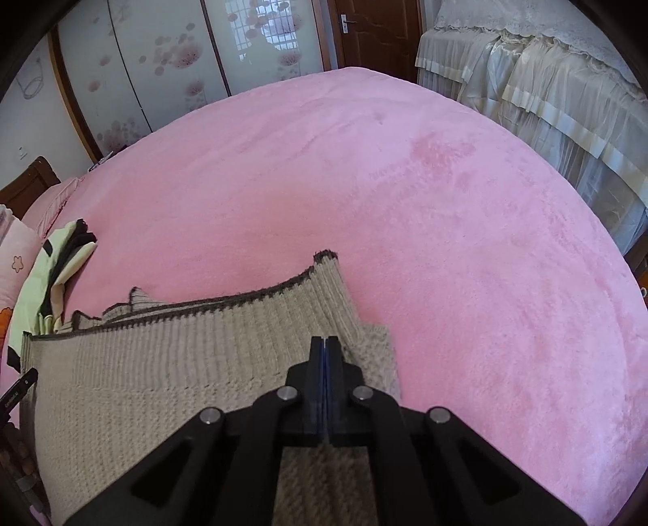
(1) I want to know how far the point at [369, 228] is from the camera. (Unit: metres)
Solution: It's about 0.200 metres away.
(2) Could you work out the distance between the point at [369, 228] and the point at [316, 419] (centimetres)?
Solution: I'd say 16.0 centimetres.
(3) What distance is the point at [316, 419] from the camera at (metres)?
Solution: Around 0.072 metres.
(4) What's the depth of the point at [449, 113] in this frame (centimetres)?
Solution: About 34.2 centimetres.
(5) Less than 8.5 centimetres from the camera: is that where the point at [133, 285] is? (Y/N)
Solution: N
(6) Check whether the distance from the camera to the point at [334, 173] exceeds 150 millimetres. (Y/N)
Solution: Y
